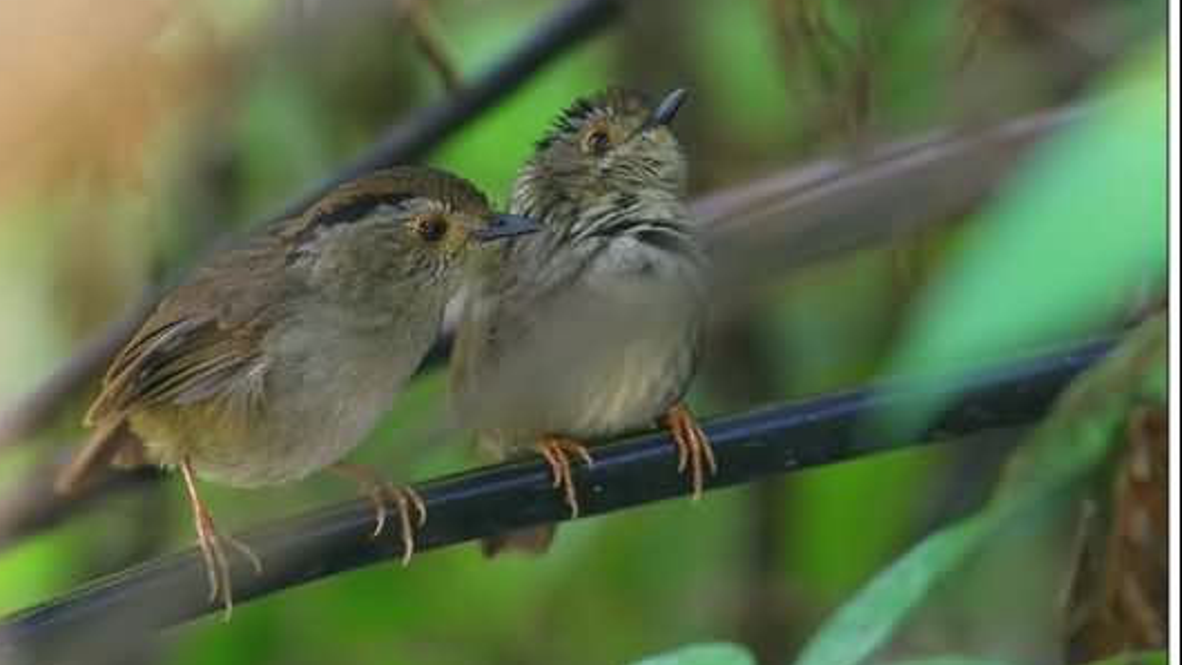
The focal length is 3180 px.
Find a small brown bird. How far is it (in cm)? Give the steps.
Location: (293, 347)
Opposite edges: (61, 489), (476, 190)
Span in the image = sqrt((476 - 61)^2 + (489 - 190)^2) = 511 px
True span: about 10.2 cm
Depth = focal length * true span / span in the image = 3180 * 10.2 / 511 = 63.5 cm
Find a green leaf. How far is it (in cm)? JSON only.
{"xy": [962, 538], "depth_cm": 69.2}
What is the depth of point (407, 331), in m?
0.634
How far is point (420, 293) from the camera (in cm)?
63.2
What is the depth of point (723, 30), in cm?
97.6
